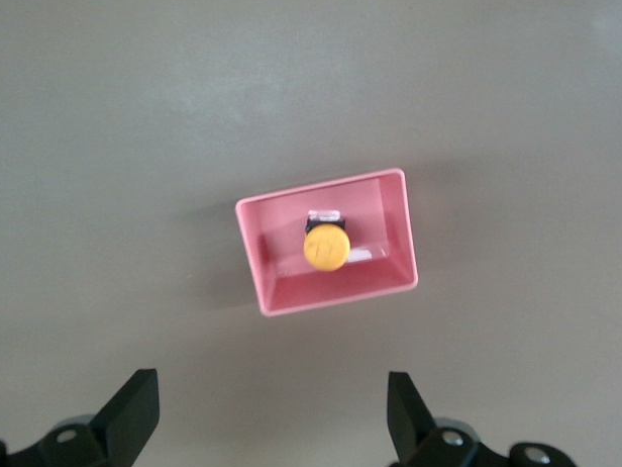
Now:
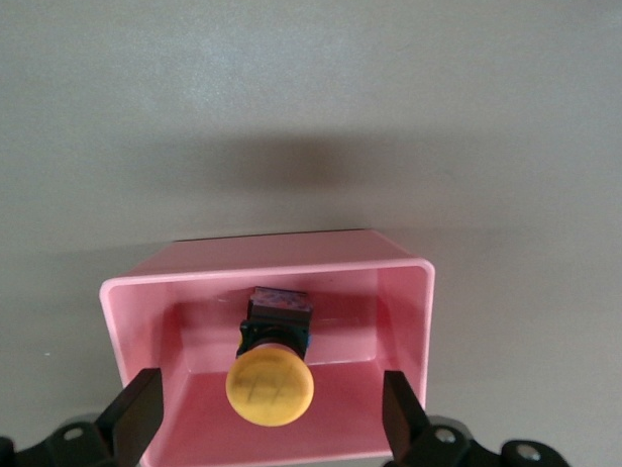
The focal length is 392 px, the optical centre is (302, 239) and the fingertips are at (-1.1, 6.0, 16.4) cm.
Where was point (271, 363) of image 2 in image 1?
[326, 231]
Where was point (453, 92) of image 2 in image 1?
[408, 83]
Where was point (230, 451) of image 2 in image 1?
[308, 302]
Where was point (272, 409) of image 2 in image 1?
[329, 258]
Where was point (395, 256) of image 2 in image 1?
[382, 172]
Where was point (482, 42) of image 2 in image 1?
[419, 53]
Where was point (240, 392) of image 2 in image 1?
[311, 251]
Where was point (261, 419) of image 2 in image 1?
[324, 266]
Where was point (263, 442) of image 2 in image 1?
[326, 296]
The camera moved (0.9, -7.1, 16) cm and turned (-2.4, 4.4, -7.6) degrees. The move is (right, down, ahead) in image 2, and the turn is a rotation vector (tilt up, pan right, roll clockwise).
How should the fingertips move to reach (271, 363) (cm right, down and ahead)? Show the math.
In image 1: (326, 231)
Lens distortion: small
With the camera's turn undone = (326, 231) rotated by (2.4, -4.4, 7.6) degrees = (298, 216)
Parallax in y = 216 − 363 = -147 px
Pixels from centre = 216 − 239 = -23 px
Depth = (focal length × move down − pixels from centre × move ahead) ÷ parallax = (392 × (-7.1) − (-23) × 16) ÷ (-147) = (-2783.2 − (-368)) ÷ (-147) = -2415.2 ÷ (-147) = 16.4 cm
Right of the camera = (x − centre x) × depth ÷ focal length = (271 − 302) × 16.4 ÷ 392 = -1.3 cm
Down from the camera = (y − centre y) × depth ÷ focal length = (363 − 239) × 16.4 ÷ 392 = 5.2 cm
Offset = (right, down, depth) − fingertips = (-1.3, 5.2, 16.4) − (-1.1, 6.0, 16.4) = (-0.2, -0.8, 0.0) cm
Is that point where the fingertips would close? yes
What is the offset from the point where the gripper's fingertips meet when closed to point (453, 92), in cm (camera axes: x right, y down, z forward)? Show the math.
In image 1: (408, 83)
Lens distortion: small
With the camera's turn undone = (408, 83) rotated by (2.4, -4.4, 7.6) degrees = (398, 80)
Parallax in x = 398 − 453 = -55 px
Pixels from centre = 398 − 302 = 96 px
Depth = (focal length × move right − pixels from centre × move ahead) ÷ parallax = (392 × 0.9 − 96 × 16) ÷ (-55) = (352.8 − 1536) ÷ (-55) = -1183.2 ÷ (-55) = 21.5 cm
Right of the camera = (x − centre x) × depth ÷ focal length = (453 − 302) × 21.5 ÷ 392 = 8.3 cm
Down from the camera = (y − centre y) × depth ÷ focal length = (92 − 239) × 21.5 ÷ 392 = -8.1 cm
Offset = (right, down, depth) − fingertips = (8.3, -8.1, 21.5) − (-1.1, 6.0, 16.4) = (9.4, -14.1, 5.1) cm
Is that point where the fingertips would close? no
